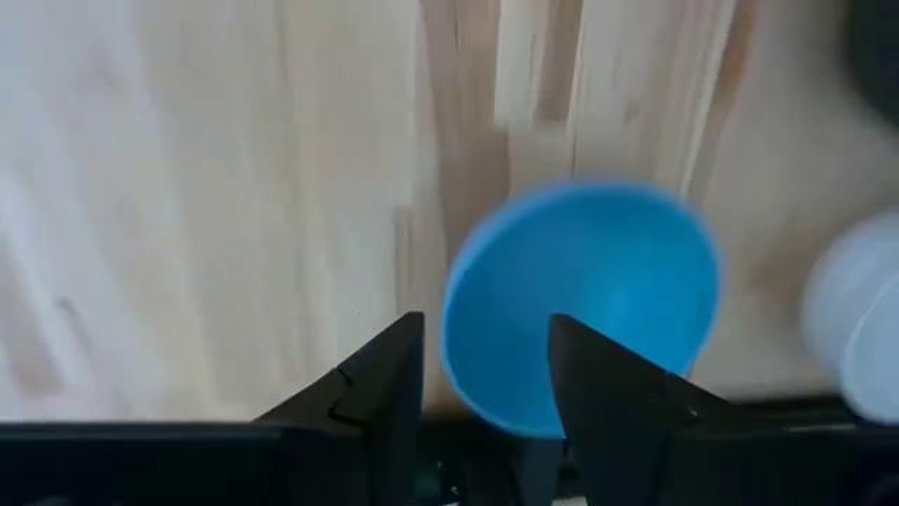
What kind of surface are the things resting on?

A light wooden surface

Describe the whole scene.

A black two-fingered gripper reaches in from the bottom of the view, with a round blue bowl by its fingers on a pale wood-grain surface. A white rounded object sits at the right edge, and part of something dark shows in the upper right corner. The image is somewhat blurry.

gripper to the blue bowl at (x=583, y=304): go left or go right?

right

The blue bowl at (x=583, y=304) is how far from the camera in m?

0.292

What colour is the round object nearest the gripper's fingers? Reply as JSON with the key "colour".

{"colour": "blue"}

